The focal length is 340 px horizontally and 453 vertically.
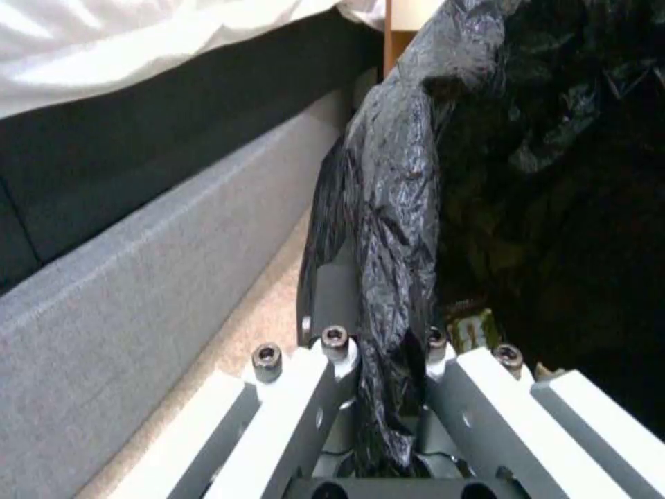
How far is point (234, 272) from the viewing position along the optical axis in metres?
0.538

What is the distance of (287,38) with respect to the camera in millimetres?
553

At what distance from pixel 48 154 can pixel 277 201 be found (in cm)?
36.6

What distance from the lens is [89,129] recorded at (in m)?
0.326

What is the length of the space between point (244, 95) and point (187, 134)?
113mm

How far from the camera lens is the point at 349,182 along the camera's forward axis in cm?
13.2

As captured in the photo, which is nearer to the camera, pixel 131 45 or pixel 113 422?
pixel 131 45

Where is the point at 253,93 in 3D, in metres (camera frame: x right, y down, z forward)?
(-0.124, -0.185, 0.525)

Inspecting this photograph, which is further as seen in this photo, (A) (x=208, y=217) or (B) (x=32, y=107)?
(A) (x=208, y=217)

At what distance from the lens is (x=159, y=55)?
0.340 meters

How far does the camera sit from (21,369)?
11.89 inches

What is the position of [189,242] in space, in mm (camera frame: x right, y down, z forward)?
(-189, -10, 446)

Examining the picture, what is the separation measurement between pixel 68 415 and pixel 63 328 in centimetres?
7.1

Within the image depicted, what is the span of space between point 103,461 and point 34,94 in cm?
29.6

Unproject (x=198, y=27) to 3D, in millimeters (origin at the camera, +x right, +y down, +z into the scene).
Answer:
(-146, -182, 366)

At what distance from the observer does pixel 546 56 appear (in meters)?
0.148

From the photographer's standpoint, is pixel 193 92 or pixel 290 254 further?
pixel 290 254

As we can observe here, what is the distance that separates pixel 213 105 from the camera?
0.457m

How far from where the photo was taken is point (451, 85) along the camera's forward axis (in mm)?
114

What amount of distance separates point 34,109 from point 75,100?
3.2 cm

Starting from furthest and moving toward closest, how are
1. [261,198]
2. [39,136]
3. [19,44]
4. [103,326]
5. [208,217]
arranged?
1. [261,198]
2. [208,217]
3. [103,326]
4. [39,136]
5. [19,44]

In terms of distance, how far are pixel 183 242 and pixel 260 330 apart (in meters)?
0.158

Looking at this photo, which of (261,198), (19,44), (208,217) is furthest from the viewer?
(261,198)
